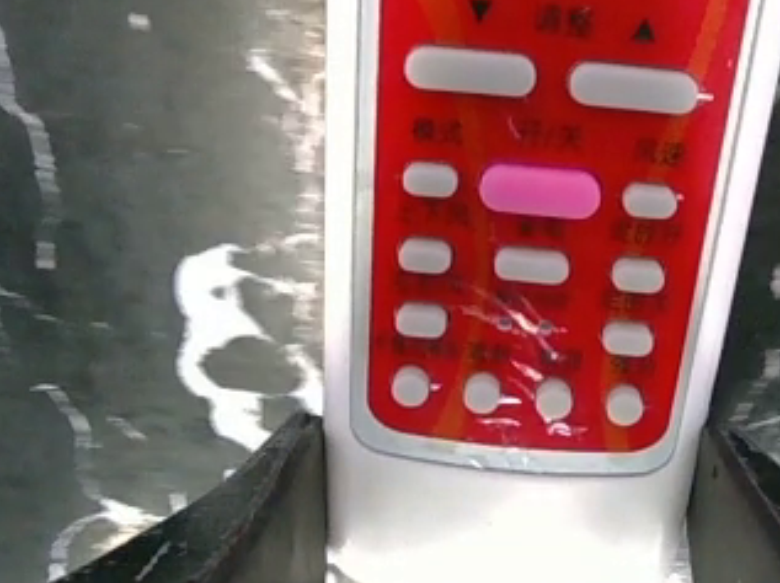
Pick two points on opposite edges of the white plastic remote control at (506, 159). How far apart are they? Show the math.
Real size ≈ 5.2 cm
Edges: (329, 157), (757, 164)
Size in pixels = √((757 − 329)² + (164 − 157)²) = 428 px
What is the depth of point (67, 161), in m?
0.14
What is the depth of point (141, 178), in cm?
14.5
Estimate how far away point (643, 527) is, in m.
0.14
